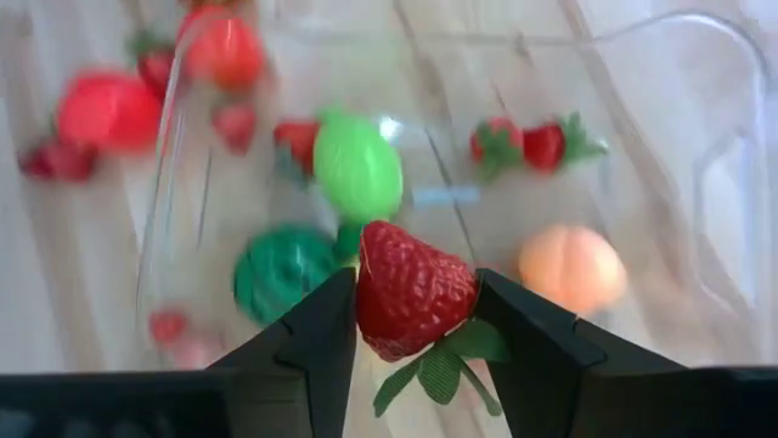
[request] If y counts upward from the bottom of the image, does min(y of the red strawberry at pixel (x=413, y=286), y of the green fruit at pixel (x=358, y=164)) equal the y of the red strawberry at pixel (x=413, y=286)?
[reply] yes
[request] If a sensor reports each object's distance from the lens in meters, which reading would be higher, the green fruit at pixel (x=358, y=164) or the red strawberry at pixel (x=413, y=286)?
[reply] the green fruit
